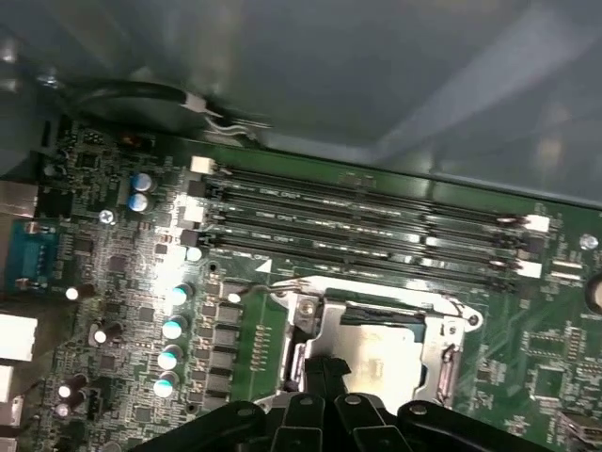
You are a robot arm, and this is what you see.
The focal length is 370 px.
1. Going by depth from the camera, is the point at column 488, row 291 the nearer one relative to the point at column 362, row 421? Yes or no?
No
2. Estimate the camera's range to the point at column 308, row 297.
About 169 millimeters
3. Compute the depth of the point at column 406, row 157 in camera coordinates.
About 151 millimeters
